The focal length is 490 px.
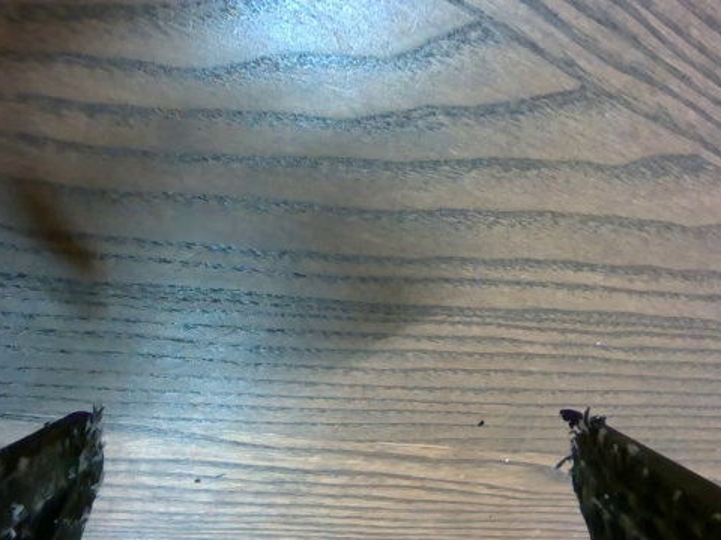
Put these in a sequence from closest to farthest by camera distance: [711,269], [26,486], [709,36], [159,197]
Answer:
[26,486] < [159,197] < [709,36] < [711,269]

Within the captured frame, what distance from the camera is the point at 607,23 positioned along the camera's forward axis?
11.1cm

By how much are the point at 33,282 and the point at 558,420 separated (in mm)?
179

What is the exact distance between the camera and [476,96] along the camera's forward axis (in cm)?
11.0

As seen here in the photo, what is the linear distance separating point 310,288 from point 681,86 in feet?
0.354

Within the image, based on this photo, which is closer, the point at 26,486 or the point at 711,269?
the point at 26,486

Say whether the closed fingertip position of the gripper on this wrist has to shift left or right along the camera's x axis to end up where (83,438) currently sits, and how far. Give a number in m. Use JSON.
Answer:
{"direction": "left", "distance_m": 0.047}

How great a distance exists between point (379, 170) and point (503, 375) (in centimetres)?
8.9

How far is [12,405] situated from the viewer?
0.369 feet

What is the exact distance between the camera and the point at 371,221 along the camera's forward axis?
118 millimetres

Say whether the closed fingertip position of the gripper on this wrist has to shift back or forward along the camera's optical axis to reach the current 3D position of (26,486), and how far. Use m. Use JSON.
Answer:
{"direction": "back", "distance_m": 0.023}

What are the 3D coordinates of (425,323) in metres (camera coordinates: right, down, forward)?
(0.019, 0.015, 0.140)

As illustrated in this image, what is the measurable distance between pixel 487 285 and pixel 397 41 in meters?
0.072

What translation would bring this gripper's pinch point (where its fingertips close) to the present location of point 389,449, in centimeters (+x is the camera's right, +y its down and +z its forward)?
(1.4, 2.7, 7.0)

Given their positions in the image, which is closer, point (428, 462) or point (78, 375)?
point (78, 375)

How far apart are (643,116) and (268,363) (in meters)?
0.117

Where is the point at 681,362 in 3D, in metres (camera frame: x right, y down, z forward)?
(0.126, 0.036, 0.195)

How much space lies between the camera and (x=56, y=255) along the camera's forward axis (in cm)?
9.8

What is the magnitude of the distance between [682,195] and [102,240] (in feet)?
0.516

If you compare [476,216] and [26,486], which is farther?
[476,216]

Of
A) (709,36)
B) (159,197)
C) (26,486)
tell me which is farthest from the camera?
(709,36)

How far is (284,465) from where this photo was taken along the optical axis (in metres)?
0.153

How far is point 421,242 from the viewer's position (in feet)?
0.412

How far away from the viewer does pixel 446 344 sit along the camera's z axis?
0.484 feet

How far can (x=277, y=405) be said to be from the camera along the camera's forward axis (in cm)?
13.9

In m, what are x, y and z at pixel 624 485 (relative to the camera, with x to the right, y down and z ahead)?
(0.043, 0.035, 0.080)

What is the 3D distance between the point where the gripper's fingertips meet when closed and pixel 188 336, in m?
0.048
